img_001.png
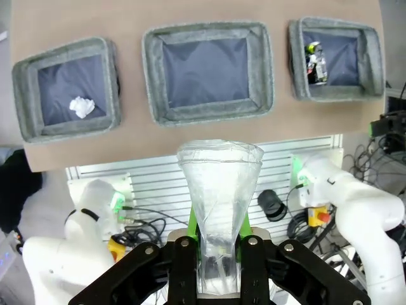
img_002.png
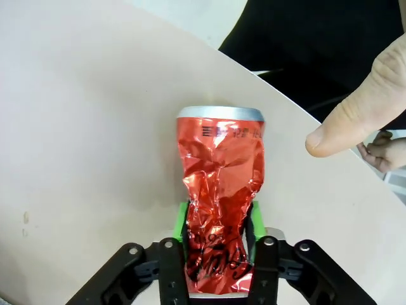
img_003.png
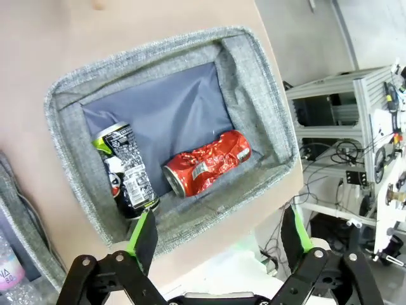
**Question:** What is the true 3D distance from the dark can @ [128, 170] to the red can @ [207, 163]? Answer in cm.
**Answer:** A straight line from the dark can @ [128, 170] to the red can @ [207, 163] would be 10.6 cm long.

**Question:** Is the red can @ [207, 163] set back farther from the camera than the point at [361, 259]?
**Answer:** Yes

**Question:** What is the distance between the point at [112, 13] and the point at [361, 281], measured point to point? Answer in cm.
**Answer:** Taking depth into account, the point at [112, 13] and the point at [361, 281] are 38.1 cm apart.

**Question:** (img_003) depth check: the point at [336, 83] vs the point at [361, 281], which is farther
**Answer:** For the point at [336, 83] versus the point at [361, 281], the deeper object is the point at [336, 83].

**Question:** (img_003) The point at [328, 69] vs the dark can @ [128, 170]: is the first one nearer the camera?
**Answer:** No

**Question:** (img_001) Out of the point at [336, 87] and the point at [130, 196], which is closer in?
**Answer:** Of the two, the point at [336, 87] and the point at [130, 196], the one nearest the camera is the point at [336, 87].

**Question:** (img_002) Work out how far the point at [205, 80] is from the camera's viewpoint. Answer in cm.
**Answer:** Relative to the camera, the point at [205, 80] sits at a depth of 15.3 cm.

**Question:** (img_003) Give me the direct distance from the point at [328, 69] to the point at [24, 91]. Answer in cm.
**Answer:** Measured in 3D, the distance from the point at [328, 69] to the point at [24, 91] is 245.3 cm.

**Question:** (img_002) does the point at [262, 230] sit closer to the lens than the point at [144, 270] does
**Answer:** No

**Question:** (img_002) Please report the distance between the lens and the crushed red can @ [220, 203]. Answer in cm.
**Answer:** Seen from the camera, the crushed red can @ [220, 203] lies at a depth of 12.3 cm.

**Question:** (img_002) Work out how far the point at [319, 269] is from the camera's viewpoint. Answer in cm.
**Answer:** The depth of the point at [319, 269] is 8.1 cm.

